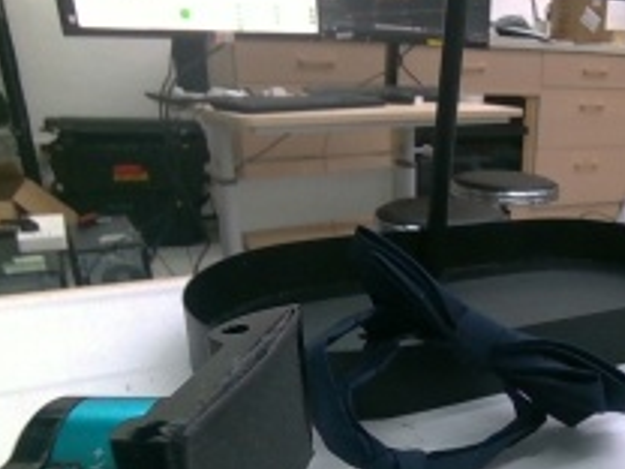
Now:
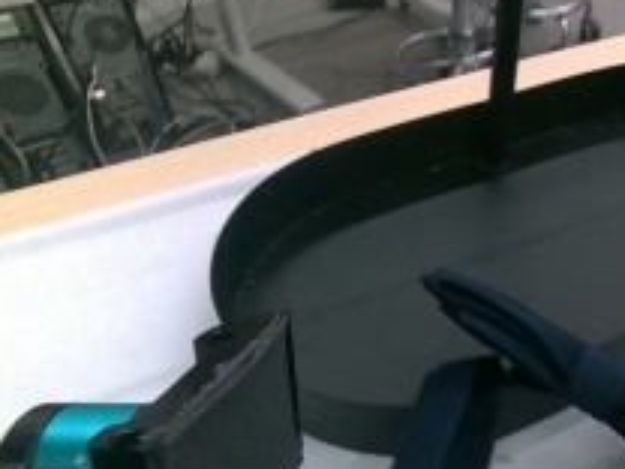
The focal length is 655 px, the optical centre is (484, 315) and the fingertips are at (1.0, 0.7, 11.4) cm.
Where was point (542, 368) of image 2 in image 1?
[435, 311]
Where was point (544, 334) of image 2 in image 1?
[439, 288]
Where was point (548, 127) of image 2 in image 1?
[479, 261]
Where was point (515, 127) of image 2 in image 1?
[451, 258]
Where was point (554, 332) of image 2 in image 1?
[447, 294]
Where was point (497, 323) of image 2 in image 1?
[401, 267]
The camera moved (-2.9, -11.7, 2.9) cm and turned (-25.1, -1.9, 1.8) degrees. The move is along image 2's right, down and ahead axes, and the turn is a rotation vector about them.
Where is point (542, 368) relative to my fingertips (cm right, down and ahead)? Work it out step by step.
Match in image 1: (435, 311)
Lens distortion: small
Without the rotation = (435, 311) rotated by (25.1, 1.9, -1.8) degrees = (448, 5)
Disparity in y = 5 − 368 = -363 px
Pixels from centre = 5 − 315 = -310 px
Depth = (focal length × move down − pixels from centre × move ahead) / disparity = (655 × (-11.7) − (-310) × 2.9) / (-363) = (-7663.5 − (-899)) / (-363) = -6764.5 / (-363) = 18.6 cm
Right of the camera = (x − centre x) × depth / focal length = (542 − 484) × 18.6 / 655 = 1.6 cm
Down from the camera = (y − centre y) × depth / focal length = (368 − 315) × 18.6 / 655 = 1.5 cm
From the fingertips = (right, down, depth) − fingertips = (1.6, 1.5, 18.6) − (1.0, 0.7, 11.4) = (0.6, 0.8, 7.2) cm
Would the fingertips close on that exact spot? no
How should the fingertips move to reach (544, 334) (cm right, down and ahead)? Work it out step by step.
Match in image 1: (439, 288)
Lens distortion: small
Without the rotation = (439, 288) rotated by (25.1, 1.9, -1.8) degrees = (451, -24)
Disparity in y = -24 − 334 = -358 px
Pixels from centre = -24 − 315 = -339 px
Depth = (focal length × move down − pixels from centre × move ahead) / disparity = (655 × (-11.7) − (-339) × 2.9) / (-358) = (-7663.5 − (-983.1)) / (-358) = -6680.4 / (-358) = 18.7 cm
Right of the camera = (x − centre x) × depth / focal length = (544 − 484) × 18.7 / 655 = 1.7 cm
Down from the camera = (y − centre y) × depth / focal length = (334 − 315) × 18.7 / 655 = 0.5 cm
From the fingertips = (right, down, depth) − fingertips = (1.7, 0.5, 18.7) − (1.0, 0.7, 11.4) = (0.7, -0.2, 7.3) cm
Would the fingertips close on that exact spot? no
